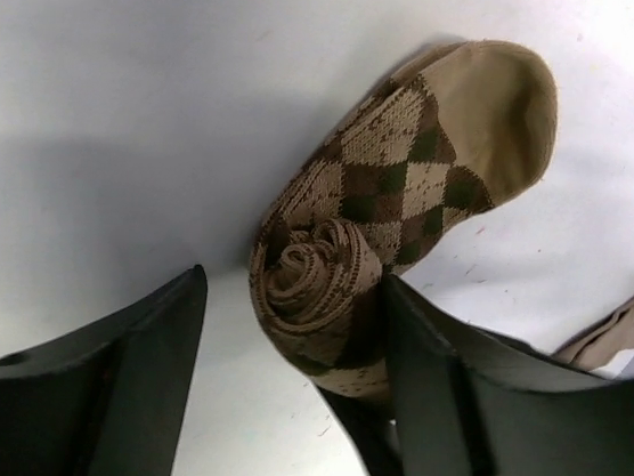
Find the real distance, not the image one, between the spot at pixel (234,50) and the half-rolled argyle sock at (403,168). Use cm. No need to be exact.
7 cm.

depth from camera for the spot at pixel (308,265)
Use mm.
136 mm.

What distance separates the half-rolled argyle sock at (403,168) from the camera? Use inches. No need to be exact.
6 in.

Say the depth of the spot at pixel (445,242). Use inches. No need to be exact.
9 in.

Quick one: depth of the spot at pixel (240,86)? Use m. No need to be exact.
0.12 m.

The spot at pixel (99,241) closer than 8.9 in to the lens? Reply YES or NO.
YES.

